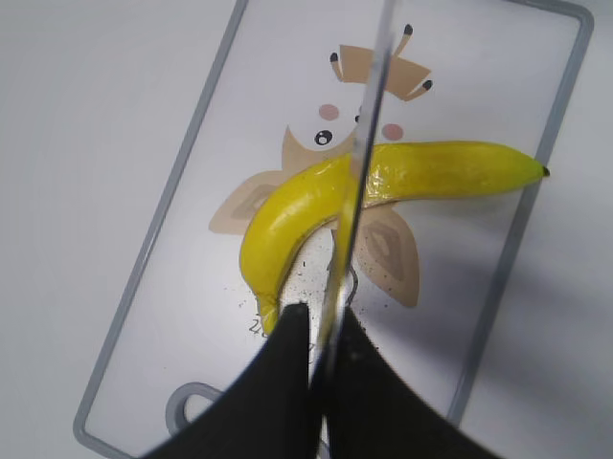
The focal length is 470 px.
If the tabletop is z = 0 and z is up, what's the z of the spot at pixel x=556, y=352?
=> About 0.0 cm
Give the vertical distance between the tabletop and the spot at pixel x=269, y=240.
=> About 3.6 cm
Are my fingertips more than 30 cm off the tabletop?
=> No
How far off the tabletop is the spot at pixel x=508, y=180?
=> About 2.9 cm
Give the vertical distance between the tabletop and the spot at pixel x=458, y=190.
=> About 2.9 cm
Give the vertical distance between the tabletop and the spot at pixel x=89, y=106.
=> About 0.0 cm
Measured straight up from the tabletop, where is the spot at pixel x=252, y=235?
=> About 3.4 cm
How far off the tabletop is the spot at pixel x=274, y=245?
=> About 3.5 cm
